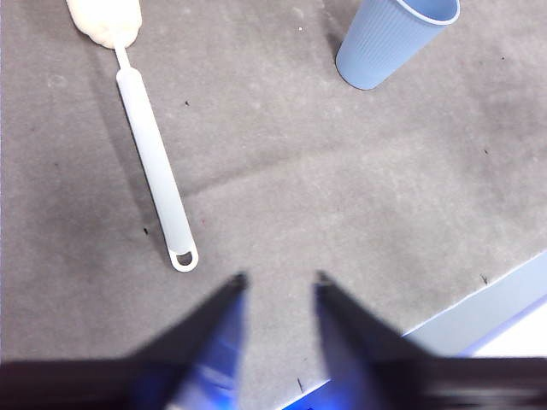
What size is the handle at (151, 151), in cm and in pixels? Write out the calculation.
Actual size ≈ 17.0 cm
Edge pixels: (125, 65), (188, 271)
Apparent size = √((188 - 125)² + (271 - 65)²) = 215 px
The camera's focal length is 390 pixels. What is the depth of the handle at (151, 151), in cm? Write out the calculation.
Distance from the camera = focal length · actual size / apparent size = 390 · 17.0 / 215 = 30.8 cm
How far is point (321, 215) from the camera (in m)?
0.345
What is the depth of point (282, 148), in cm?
35.7
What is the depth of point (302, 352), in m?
0.293
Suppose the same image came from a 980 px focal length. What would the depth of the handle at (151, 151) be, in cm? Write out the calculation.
Distance from the camera = focal length · actual size / apparent size = 980 · 17.0 / 215 = 77.5 cm
